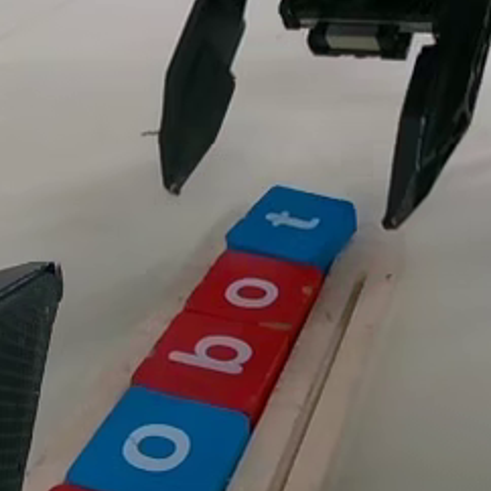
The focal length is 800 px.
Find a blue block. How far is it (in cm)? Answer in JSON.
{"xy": [165, 453], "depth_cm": 17.9}
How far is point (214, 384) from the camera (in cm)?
20.0
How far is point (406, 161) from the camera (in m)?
0.240
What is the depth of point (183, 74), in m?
0.270
